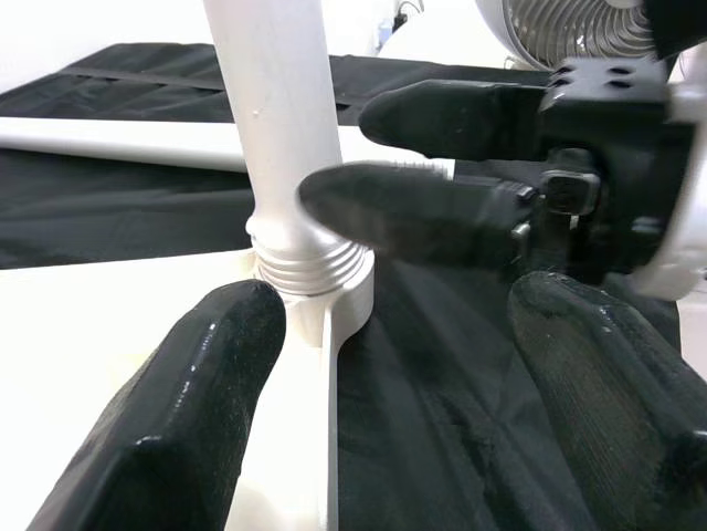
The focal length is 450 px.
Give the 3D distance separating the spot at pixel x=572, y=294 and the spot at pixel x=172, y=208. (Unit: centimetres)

28.6 cm.

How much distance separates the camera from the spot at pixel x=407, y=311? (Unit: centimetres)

23.3 cm.

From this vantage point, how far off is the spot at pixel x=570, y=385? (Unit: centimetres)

7.7 cm.

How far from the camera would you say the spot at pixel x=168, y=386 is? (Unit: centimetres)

6.2 cm.

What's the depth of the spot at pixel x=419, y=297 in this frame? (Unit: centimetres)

23.9 cm.

